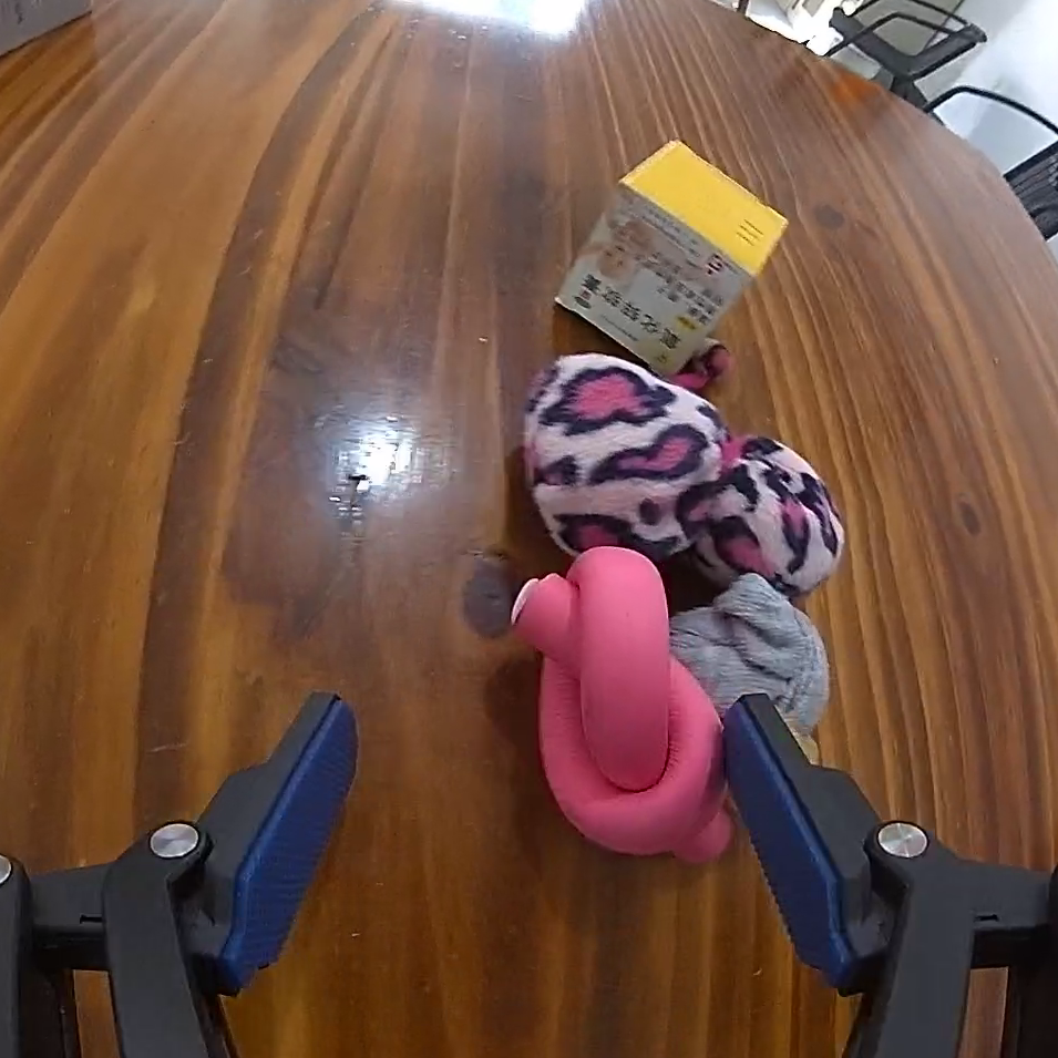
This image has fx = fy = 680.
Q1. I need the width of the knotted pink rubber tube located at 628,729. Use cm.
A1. 3.4

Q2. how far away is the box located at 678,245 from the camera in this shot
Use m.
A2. 0.173

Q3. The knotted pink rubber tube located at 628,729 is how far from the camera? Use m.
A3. 0.113

